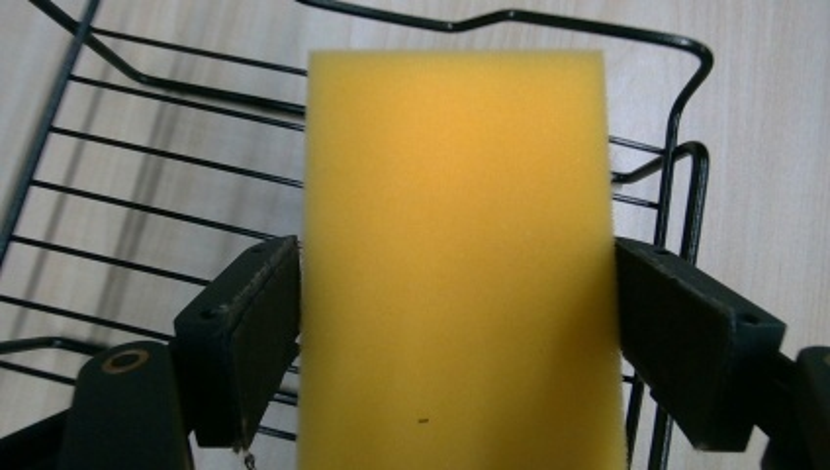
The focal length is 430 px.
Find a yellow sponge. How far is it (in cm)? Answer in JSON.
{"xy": [462, 347], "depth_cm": 9.0}
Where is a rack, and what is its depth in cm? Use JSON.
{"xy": [141, 284], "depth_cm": 15.4}
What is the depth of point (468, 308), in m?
0.091
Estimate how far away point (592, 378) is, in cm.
8.3
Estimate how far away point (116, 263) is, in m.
0.154
